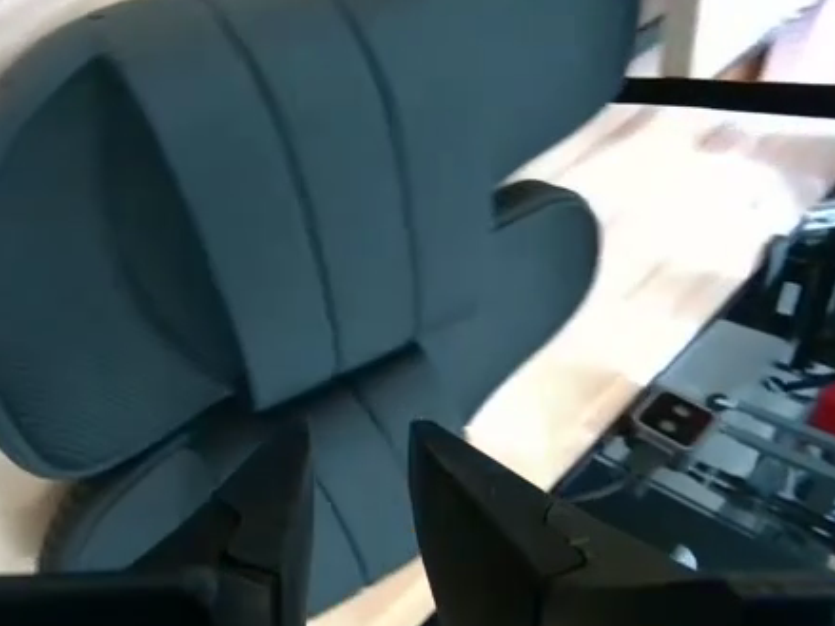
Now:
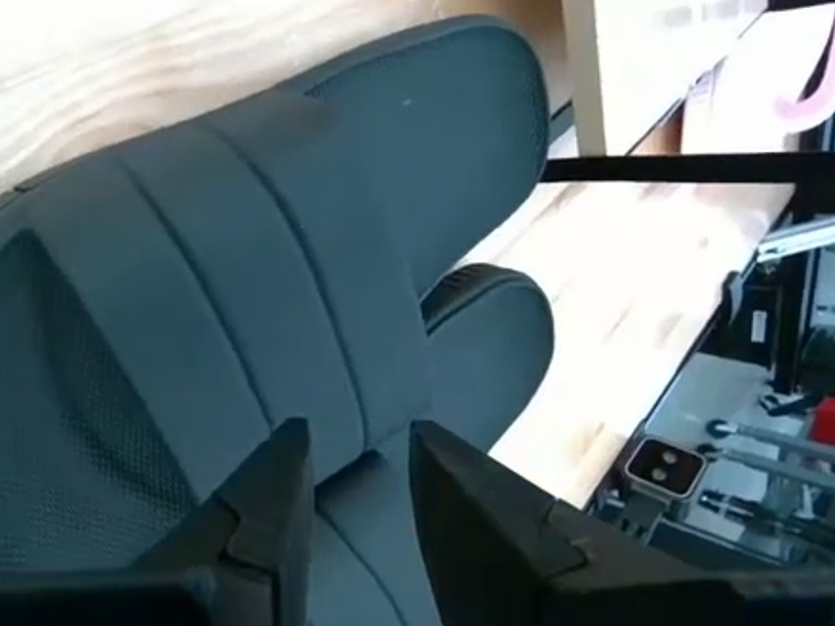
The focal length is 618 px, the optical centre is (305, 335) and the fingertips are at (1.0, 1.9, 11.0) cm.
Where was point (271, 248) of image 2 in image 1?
[356, 109]
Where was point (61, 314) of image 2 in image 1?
[128, 154]
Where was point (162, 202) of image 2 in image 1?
[248, 42]
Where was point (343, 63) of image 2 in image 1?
out of view
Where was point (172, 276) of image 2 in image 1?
[252, 122]
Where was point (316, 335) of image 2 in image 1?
[386, 212]
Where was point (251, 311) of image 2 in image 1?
[327, 174]
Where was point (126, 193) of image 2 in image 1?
[210, 28]
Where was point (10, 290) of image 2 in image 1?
[78, 120]
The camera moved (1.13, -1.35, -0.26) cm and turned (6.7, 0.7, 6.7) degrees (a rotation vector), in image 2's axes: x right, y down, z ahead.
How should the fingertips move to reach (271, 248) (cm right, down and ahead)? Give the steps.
In image 1: (356, 109)
Lens distortion: small
Without the rotation = (356, 109) rotated by (-6.7, -0.7, -6.7) degrees = (325, 184)
Disparity in y = 184 - 248 = -64 px
Pixels from centre = 184 - 335 = -151 px
Depth = (focal length * move down - pixels from centre * move ahead) / disparity = (618 * (-1.35) - (-151) * (-0.26)) / (-64) = (-834.3 - 39.26) / (-64) = -873.56 / (-64) = 13.6 cm
Right of the camera = (x - centre x) * depth / focal length = (271 - 305) * 13.6 / 618 = -0.7 cm
Down from the camera = (y - centre y) * depth / focal length = (248 - 335) * 13.6 / 618 = -1.9 cm
From the fingertips = (right, down, depth) - fingertips = (-0.7, -1.9, 13.6) - (1.0, 1.9, 11.0) = (-1.7, -3.8, 2.6) cm
Between the fingers? no
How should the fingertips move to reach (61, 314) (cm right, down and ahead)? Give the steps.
In image 1: (128, 154)
Lens distortion: small
Without the rotation = (128, 154) rotated by (-6.7, -0.7, -6.7) degrees = (109, 251)
Disparity in y = 251 - 314 = -63 px
Pixels from centre = 251 - 335 = -84 px
Depth = (focal length * move down - pixels from centre * move ahead) / disparity = (618 * (-1.35) - (-84) * (-0.26)) / (-63) = (-834.3 - 21.84) / (-63) = -856.14 / (-63) = 13.6 cm
Right of the camera = (x - centre x) * depth / focal length = (61 - 305) * 13.6 / 618 = -5.4 cm
Down from the camera = (y - centre y) * depth / focal length = (314 - 335) * 13.6 / 618 = -0.5 cm
From the fingertips = (right, down, depth) - fingertips = (-5.4, -0.5, 13.6) - (1.0, 1.9, 11.0) = (-6.4, -2.4, 2.6) cm
Between the fingers? no
